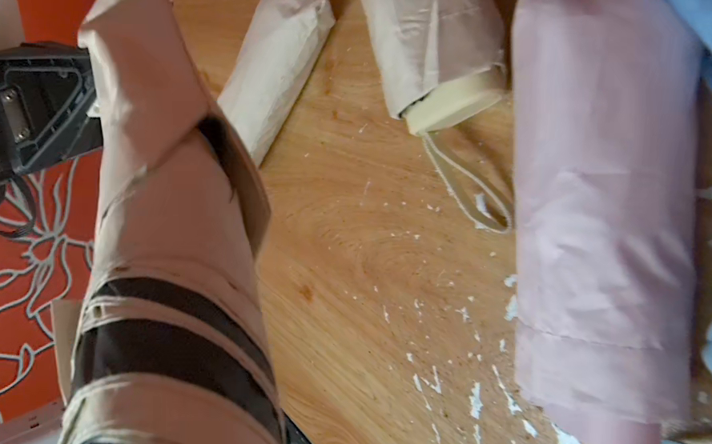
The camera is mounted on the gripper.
What is the depth value of point [489, 9], in centimetres? Reply in plain English.
Point [489, 9] has a depth from the camera of 31.9 centimeters.

Determine whether point [60, 82] is located at a distance greater than 20 centimeters from the camera.
yes

How far does the camera sit from point [397, 198], in centimetres? Reply in plain English.
The z-distance from the camera to point [397, 198] is 39.7 centimeters.

I'd like the distance from the camera to point [417, 347]. [centimetres] Reply in plain English.
The distance from the camera to point [417, 347] is 38.8 centimeters.

depth from camera for point [22, 106]
[centimetres] Reply in plain English.
Relative to the camera, point [22, 106] sits at a depth of 27.6 centimeters.

For point [63, 258] and point [645, 40], how much farther from the camera is the first, in centimetres? Reply in plain English.
Point [63, 258] sits deeper in the scene than point [645, 40], by 44.8 centimeters.

Tell me how far it is between point [489, 9] and point [397, 198]. [centimetres] Reply in plain English.
A straight line from point [489, 9] to point [397, 198] would be 12.3 centimeters long.

distance from point [645, 40] to point [63, 258], in centimetres? Reply in plain English.
From point [645, 40] to point [63, 258] it is 69.8 centimeters.

